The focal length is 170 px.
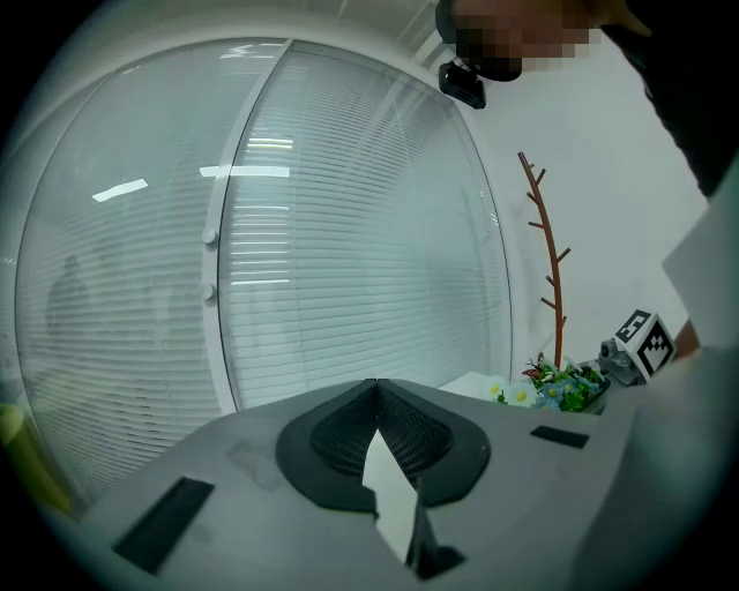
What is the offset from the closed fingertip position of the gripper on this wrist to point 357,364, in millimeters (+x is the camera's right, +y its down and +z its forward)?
(-41, 114, 286)

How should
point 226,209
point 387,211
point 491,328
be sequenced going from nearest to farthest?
point 226,209, point 387,211, point 491,328

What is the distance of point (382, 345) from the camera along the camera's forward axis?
1.393 feet

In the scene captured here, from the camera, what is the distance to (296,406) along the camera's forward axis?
2.72 inches

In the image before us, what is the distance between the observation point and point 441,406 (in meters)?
0.068

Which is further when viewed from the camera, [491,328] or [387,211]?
[491,328]

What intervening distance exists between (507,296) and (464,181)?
0.540 meters

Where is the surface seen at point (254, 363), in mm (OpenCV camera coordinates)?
(-242, 143, 309)

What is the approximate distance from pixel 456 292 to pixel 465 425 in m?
0.543

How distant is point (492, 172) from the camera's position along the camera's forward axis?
71.0cm

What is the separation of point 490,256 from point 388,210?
0.489 m

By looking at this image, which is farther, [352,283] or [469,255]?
[469,255]

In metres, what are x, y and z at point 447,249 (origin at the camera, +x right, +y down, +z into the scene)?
(0.246, -0.143, 0.528)

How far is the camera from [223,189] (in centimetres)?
28.3

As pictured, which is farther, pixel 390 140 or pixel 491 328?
pixel 491 328

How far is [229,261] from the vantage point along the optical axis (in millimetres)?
296

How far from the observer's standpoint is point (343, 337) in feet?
1.267

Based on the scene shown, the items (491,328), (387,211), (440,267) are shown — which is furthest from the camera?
(491,328)

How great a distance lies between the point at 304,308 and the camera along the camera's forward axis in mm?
356

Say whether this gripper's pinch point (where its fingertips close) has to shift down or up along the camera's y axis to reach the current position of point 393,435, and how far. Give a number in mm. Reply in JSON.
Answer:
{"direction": "down", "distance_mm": 30}

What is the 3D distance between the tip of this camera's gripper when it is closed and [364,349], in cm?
30.6

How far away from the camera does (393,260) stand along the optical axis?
44.6 cm

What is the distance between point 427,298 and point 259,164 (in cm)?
56.2

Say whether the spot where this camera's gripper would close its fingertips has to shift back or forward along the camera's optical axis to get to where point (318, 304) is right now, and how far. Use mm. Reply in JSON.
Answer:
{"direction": "forward", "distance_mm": 258}

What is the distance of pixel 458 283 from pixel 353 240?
0.372 m

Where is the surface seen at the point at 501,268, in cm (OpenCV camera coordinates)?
(58.4, -11.6, 67.0)

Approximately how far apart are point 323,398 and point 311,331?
0.301 meters
